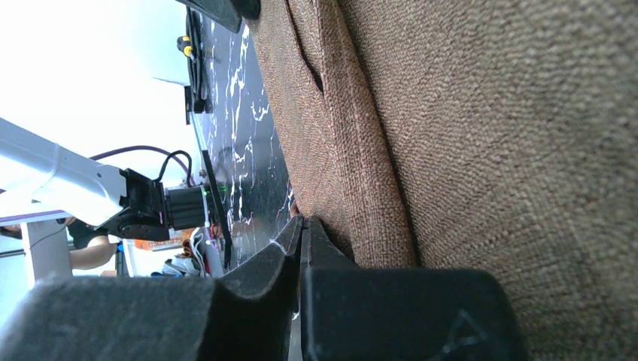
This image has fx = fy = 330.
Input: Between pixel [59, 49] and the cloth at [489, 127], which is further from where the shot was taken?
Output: pixel [59, 49]
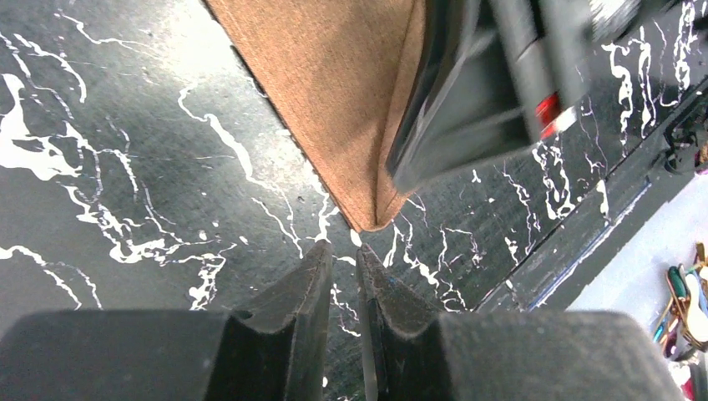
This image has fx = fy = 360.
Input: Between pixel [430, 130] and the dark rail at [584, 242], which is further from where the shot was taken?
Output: dark rail at [584, 242]
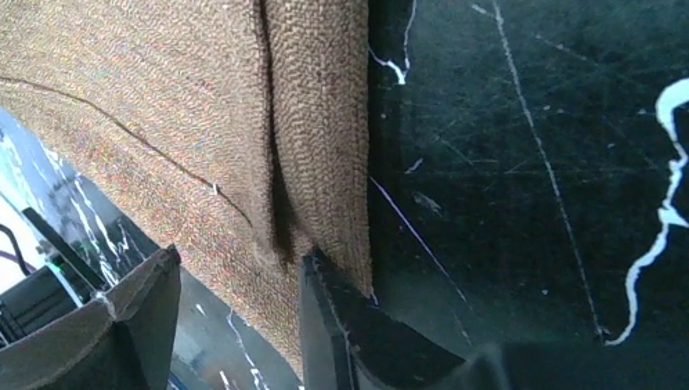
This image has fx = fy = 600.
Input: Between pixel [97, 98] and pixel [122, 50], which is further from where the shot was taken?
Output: pixel [97, 98]
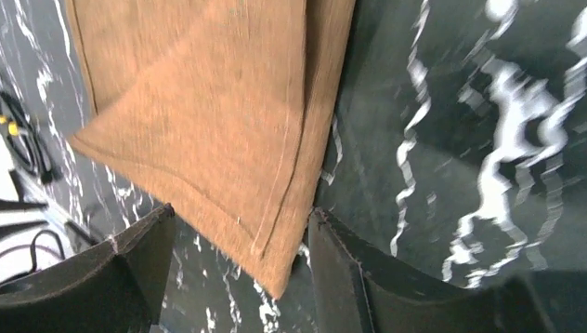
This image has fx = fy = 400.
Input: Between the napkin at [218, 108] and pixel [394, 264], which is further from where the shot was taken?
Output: napkin at [218, 108]
